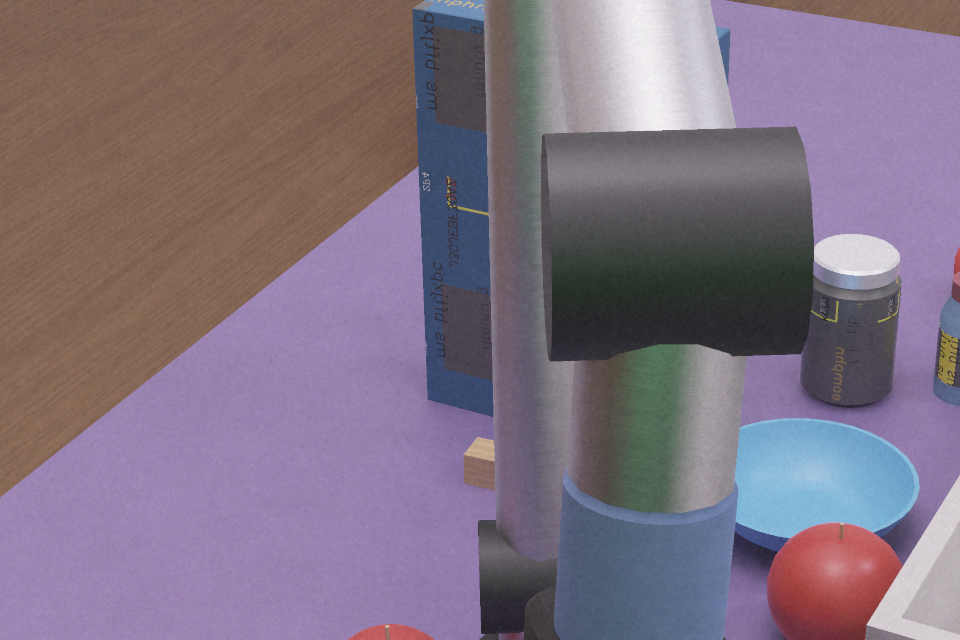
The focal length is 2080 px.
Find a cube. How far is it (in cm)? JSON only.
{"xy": [480, 464], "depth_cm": 138.9}
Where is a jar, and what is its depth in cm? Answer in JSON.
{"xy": [852, 321], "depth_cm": 143.6}
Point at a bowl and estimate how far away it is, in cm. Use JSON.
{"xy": [818, 479], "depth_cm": 138.5}
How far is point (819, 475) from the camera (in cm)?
138.6
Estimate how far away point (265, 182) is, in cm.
326.9
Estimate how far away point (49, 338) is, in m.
2.85
